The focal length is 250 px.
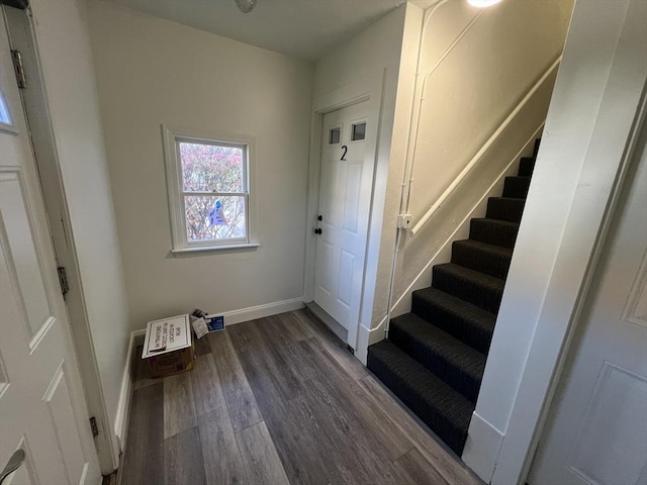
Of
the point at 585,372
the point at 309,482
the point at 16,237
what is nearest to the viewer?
the point at 16,237

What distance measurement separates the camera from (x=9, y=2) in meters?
0.74

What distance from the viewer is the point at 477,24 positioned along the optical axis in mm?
1811

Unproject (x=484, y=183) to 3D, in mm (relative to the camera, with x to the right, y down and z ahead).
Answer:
(1476, -541, 2330)

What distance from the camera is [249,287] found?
2.62 meters

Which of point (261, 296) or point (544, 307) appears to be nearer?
point (544, 307)

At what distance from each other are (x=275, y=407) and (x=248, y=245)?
4.60 feet

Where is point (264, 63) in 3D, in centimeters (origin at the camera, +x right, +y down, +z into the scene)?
(-52, -156, 222)

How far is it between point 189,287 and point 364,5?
2.51 m

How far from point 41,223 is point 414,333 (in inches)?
82.9

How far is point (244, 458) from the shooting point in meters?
1.39

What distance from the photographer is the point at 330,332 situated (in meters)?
2.55

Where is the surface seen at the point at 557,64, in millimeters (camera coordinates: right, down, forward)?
(2284, -1742, 2484)

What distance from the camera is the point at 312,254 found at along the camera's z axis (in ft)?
9.28

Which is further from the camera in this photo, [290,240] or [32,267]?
[290,240]

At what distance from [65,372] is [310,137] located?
237cm

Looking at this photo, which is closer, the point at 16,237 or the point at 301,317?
the point at 16,237

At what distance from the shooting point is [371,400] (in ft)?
5.90

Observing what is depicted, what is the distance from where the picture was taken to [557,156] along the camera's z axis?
103 cm

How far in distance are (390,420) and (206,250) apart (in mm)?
1968

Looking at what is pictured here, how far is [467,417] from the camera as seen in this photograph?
1.47 metres

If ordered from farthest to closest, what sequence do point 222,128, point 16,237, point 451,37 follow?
point 222,128
point 451,37
point 16,237

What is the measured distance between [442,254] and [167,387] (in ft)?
7.88
